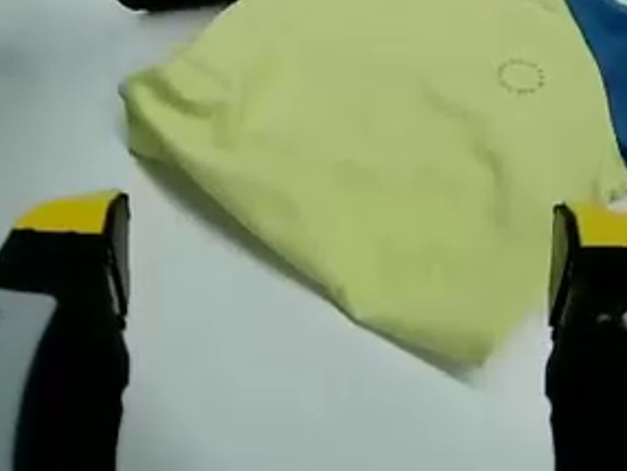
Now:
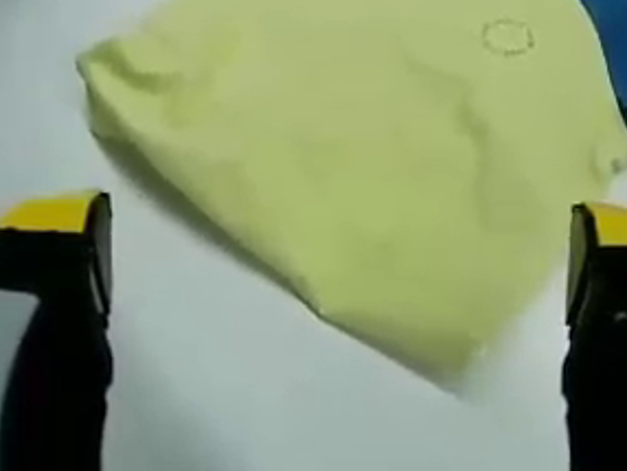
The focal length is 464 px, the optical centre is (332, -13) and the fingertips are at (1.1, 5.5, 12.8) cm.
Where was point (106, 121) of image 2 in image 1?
[150, 142]
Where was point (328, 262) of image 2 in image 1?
[360, 273]
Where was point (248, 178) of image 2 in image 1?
[285, 197]
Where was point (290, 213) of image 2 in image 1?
[326, 229]
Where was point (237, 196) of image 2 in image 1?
[275, 213]
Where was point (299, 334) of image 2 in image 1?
[329, 335]
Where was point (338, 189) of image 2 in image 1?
[370, 209]
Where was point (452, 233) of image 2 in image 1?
[470, 251]
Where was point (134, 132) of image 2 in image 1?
[178, 153]
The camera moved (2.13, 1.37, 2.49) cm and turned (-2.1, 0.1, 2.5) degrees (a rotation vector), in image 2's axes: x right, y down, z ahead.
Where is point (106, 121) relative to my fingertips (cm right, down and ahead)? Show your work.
Same point in image 1: (150, 142)
Lens distortion: too large to triangulate
Depth ≈ 24.4 cm
Right of the camera ≈ -13.5 cm
Down from the camera ≈ 8.0 cm
Offset = (right, down, depth) - fingertips = (-13.5, 8.0, 24.4) - (1.1, 5.5, 12.8) = (-14.6, 2.5, 11.6) cm
Between the fingers? no
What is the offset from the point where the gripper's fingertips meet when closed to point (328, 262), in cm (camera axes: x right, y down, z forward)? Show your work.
Same point in image 1: (360, 273)
Lens distortion: too large to triangulate
Depth ≈ 16.9 cm
Right of the camera ≈ -0.2 cm
Down from the camera ≈ 11.5 cm
Offset = (right, down, depth) - fingertips = (-0.2, 11.5, 16.9) - (1.1, 5.5, 12.8) = (-1.3, 6.0, 4.1) cm
Between the fingers? no
